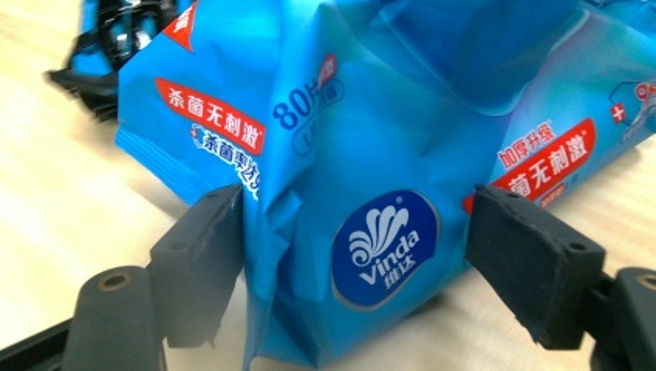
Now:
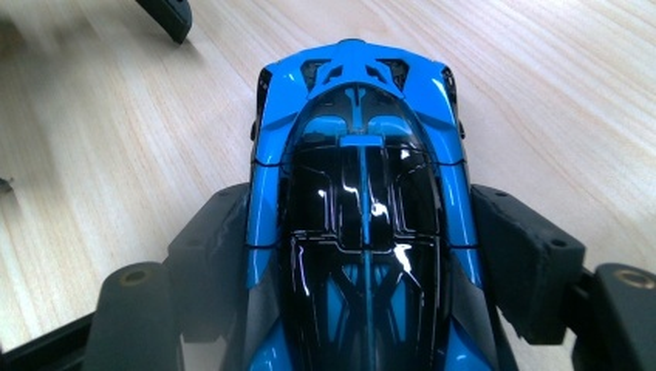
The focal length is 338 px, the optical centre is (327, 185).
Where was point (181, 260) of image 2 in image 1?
on the gripper
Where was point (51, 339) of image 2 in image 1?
on the gripper
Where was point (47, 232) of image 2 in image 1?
out of view
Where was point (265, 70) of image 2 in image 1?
out of view
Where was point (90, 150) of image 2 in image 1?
out of view
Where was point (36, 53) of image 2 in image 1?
out of view
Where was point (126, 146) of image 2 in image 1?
out of view
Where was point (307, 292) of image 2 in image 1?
out of view
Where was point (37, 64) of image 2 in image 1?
out of view
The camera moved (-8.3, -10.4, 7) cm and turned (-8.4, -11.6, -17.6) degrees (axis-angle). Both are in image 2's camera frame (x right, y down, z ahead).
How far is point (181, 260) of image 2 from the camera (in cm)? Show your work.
In image 1: it moves with the camera, so can't triangulate
Estimated depth ≈ 6.3 cm
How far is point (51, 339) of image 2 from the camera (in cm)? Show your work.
In image 1: it moves with the camera, so can't triangulate
Estimated depth ≈ 5.4 cm
